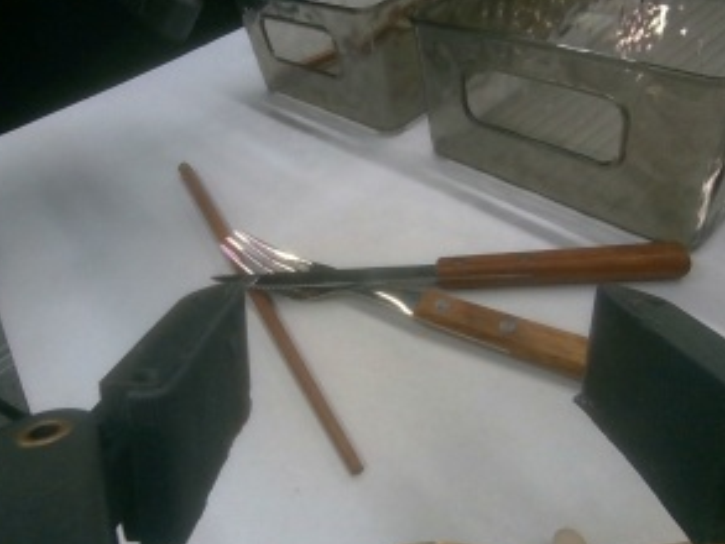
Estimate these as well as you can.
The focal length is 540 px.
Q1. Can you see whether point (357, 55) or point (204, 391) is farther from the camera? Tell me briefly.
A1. Point (357, 55), I'd say.

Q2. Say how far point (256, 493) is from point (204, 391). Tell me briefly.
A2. 0.127 m

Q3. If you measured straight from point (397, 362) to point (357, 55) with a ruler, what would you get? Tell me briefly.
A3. 0.187 m

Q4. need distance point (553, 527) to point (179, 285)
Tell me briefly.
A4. Roughly 0.202 m in a straight line.

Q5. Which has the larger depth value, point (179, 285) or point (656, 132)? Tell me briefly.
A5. Point (179, 285), it's more distant.

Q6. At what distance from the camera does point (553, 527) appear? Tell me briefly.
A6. I'd estimate 0.157 m.

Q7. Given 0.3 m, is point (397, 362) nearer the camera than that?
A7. yes

